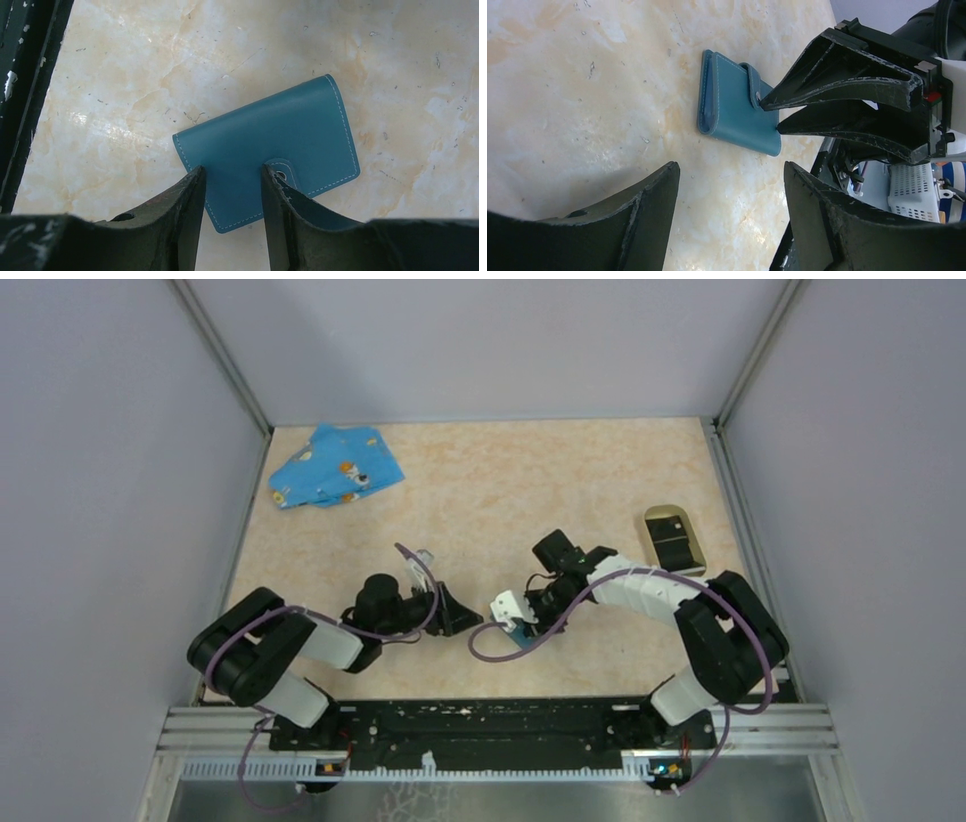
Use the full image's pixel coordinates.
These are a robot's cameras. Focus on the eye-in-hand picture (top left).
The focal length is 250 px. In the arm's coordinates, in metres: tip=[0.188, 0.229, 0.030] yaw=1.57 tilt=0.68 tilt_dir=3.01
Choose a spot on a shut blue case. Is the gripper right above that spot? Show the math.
Shut blue case: at (272, 141)
Going straight down, the gripper lands at: (232, 169)
Offset right in the picture ≈ 0.024 m
Offset up in the picture ≈ 0.017 m
Picture right, in the arm's axes = (cos(yaw), sin(yaw)) = (cos(1.57), sin(1.57)) = (0.001, 1.000)
Picture up, in the arm's axes = (-sin(yaw), cos(yaw)) = (-1.000, 0.001)
Move = offset right × picture right + offset up × picture up = 0.024 × (0.001, 1.000) + 0.017 × (-1.000, 0.001) = (-0.017, 0.024) m
Goal = tip + move = (0.188, 0.229) + (-0.017, 0.024) = (0.171, 0.253) m
Distance to move = √((-0.017)² + 0.024²) = 0.029 m
Lined up (within 0.02 m)? 0.029 ≥ 0.02, so no
